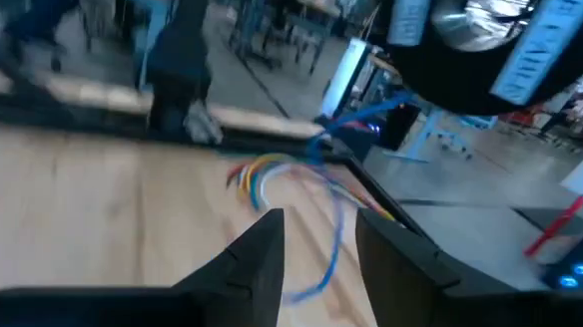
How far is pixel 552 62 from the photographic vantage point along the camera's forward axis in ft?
0.323

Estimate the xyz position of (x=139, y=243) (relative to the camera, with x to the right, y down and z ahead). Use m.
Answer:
(-0.159, 0.084, 0.331)

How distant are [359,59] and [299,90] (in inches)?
75.95

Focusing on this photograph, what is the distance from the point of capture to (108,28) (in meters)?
2.960

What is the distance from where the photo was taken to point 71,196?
1.152 feet

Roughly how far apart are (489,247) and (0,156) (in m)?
2.792

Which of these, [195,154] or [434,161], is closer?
[195,154]

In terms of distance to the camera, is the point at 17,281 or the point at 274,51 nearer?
the point at 17,281

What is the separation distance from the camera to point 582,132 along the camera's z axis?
4.227 meters

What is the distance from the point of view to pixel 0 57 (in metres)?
0.373

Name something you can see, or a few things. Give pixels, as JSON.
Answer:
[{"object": "strand", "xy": [335, 242]}]

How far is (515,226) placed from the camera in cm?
290.8

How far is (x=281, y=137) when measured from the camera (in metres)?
0.646

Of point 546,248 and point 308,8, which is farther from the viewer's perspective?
point 308,8

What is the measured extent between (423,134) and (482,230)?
1183 millimetres

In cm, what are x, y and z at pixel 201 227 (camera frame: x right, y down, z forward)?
(-10.8, 7.7, 38.3)

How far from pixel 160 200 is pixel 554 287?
2850mm

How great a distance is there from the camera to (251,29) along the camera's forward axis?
4.679m
